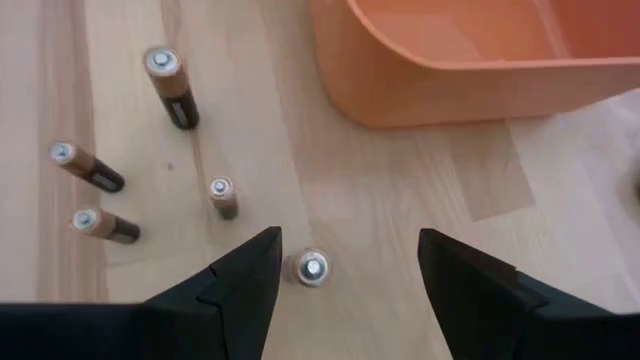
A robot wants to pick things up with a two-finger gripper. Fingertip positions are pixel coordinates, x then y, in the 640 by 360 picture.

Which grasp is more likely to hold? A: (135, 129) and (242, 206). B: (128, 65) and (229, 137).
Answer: B

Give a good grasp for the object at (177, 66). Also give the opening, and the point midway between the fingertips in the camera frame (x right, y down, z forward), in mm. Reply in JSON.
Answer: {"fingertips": [[139, 115], [217, 89]], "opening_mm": 36, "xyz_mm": [-65, -37, 148]}

